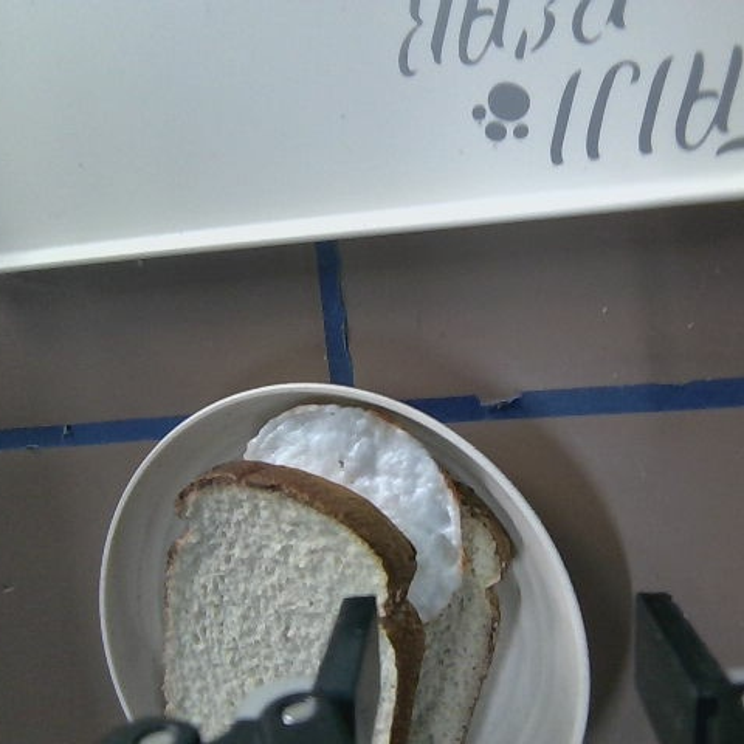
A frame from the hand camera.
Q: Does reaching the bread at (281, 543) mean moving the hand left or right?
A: Left.
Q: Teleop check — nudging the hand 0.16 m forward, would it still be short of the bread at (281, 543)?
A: No.
